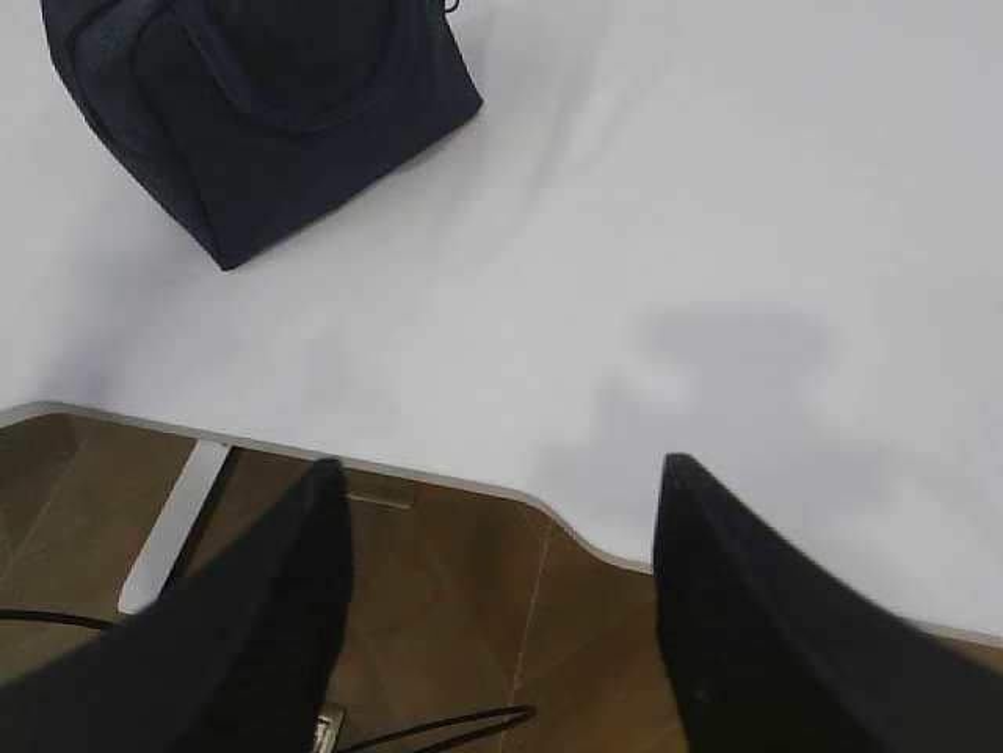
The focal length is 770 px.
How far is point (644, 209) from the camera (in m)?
0.53
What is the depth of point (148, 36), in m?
0.40
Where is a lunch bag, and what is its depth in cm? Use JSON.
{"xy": [259, 112], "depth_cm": 44.2}
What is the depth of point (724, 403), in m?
0.44
